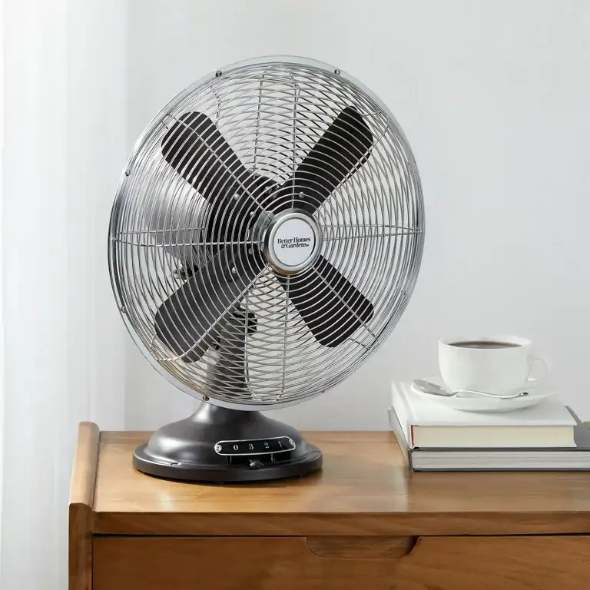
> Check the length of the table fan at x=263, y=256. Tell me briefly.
Approximately 0.43 m.
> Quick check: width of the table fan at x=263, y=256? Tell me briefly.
Probably around 0.30 m.
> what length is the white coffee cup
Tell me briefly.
About 0.12 m, I think.
